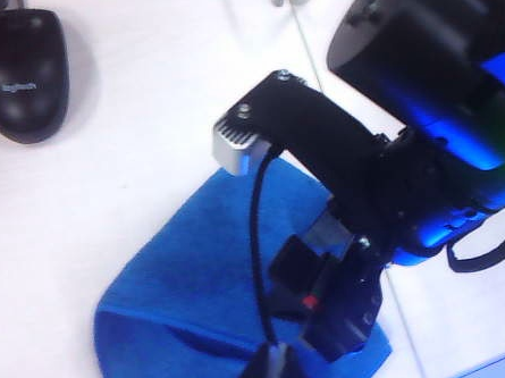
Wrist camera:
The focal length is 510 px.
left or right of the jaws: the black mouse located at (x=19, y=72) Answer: left
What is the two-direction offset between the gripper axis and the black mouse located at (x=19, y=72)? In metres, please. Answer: left by 0.209 and down by 0.053
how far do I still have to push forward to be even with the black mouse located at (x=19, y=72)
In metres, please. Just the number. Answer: 0.277
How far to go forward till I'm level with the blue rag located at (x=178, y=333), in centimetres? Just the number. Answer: 17.7
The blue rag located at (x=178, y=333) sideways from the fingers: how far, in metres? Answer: left by 0.092
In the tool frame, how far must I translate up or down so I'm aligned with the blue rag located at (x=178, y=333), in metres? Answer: down by 0.200
